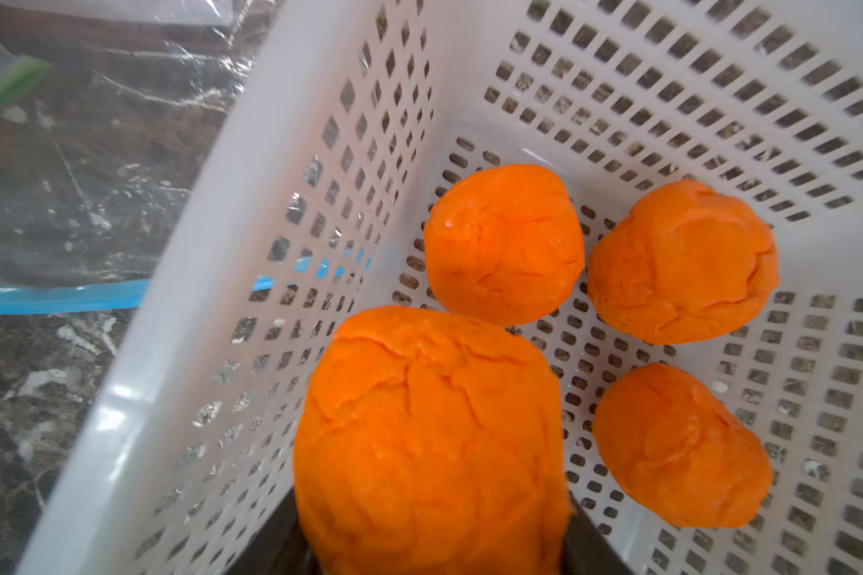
Input: Would pulling the white basket located at [639, 91] to the left bring it closer to the centre of the photo?
Output: Yes.
Input: For someone being photographed and looking back at this camera, is the white basket located at [639, 91] on their right or left?
Output: Left.
